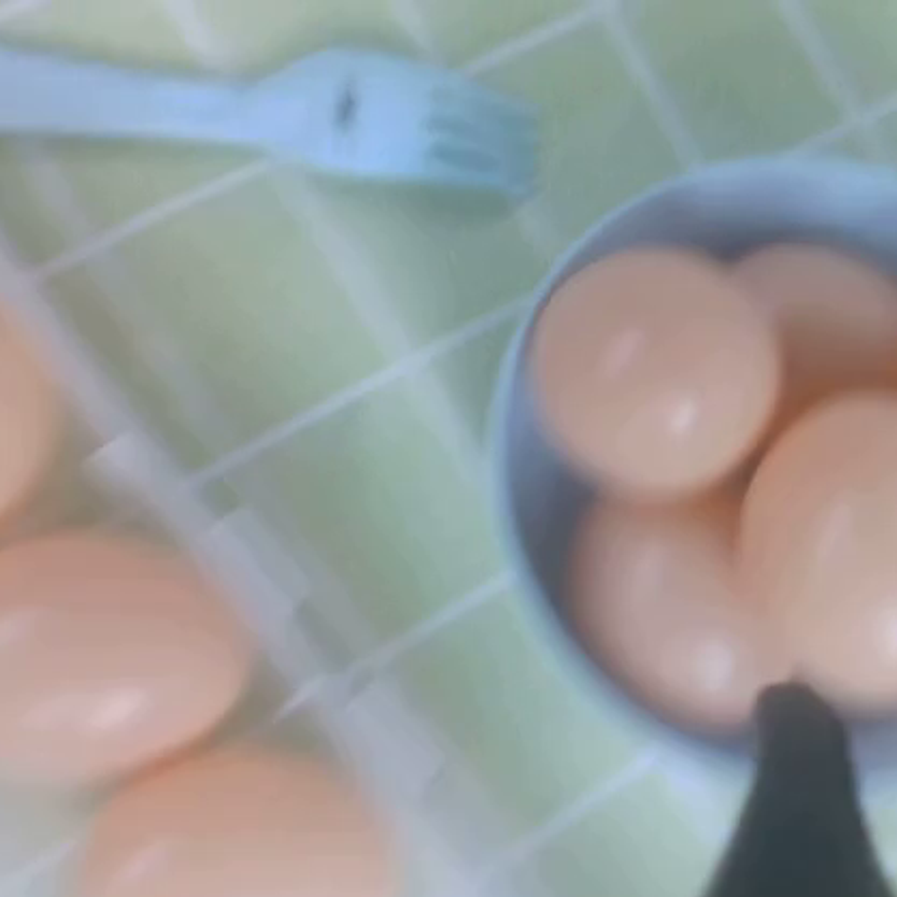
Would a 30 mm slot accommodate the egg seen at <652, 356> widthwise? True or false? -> false
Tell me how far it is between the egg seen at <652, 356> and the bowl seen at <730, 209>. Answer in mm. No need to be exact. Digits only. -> 52
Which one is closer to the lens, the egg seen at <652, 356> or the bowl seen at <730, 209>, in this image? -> egg
